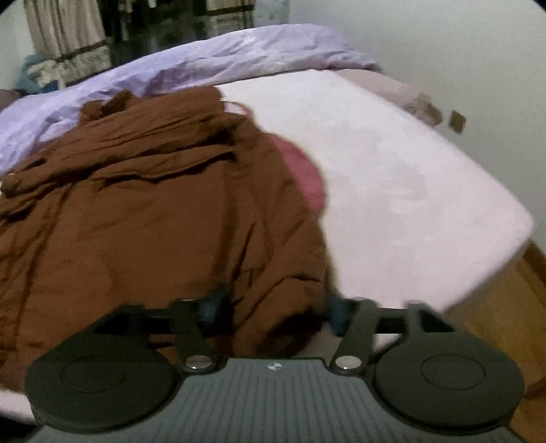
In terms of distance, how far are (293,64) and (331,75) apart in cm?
10.4

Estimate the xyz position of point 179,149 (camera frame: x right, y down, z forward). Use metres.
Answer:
(-0.110, -0.091, 0.274)

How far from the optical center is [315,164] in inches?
10.63

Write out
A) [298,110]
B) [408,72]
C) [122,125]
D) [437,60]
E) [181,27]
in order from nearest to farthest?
1. [122,125]
2. [298,110]
3. [437,60]
4. [408,72]
5. [181,27]

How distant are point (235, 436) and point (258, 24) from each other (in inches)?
106.80

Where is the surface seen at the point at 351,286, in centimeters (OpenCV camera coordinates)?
(5.4, 4.1, 16.8)

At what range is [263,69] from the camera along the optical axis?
539 mm

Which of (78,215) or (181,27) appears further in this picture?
(181,27)

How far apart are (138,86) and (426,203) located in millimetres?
663

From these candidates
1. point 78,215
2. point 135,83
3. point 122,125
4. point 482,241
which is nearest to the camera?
point 482,241

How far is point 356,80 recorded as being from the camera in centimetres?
51.8

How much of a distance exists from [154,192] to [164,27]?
3.468 metres

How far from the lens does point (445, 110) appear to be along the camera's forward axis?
85.0 cm

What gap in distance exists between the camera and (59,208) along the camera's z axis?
8.81 inches

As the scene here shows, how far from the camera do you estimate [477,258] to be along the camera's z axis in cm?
16.8

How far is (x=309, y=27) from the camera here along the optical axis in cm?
73.6

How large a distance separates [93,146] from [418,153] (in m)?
0.442

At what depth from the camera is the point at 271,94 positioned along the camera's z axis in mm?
443

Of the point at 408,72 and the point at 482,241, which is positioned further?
the point at 408,72

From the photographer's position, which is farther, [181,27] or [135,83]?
[181,27]

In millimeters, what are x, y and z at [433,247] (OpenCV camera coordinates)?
(133, 17, 182)

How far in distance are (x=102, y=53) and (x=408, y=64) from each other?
8.009 ft

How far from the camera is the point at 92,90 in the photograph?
1.835 ft
